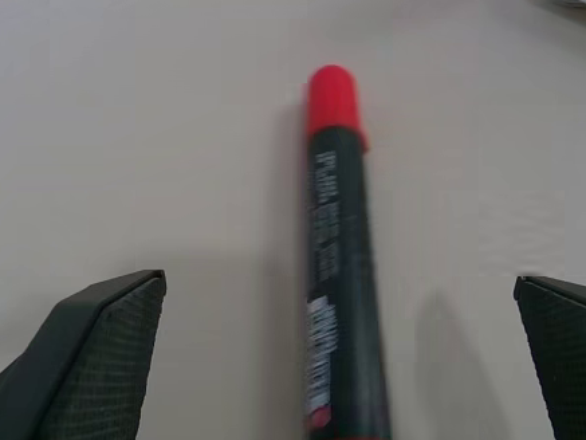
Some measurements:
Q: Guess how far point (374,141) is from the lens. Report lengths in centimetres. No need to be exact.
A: 18 centimetres.
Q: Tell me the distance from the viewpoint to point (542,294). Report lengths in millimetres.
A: 91 millimetres.
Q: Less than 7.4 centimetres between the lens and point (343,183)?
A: No.
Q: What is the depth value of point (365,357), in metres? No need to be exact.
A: 0.12 metres.
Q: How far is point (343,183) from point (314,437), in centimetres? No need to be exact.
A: 7 centimetres.
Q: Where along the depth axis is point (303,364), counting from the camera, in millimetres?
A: 134 millimetres.
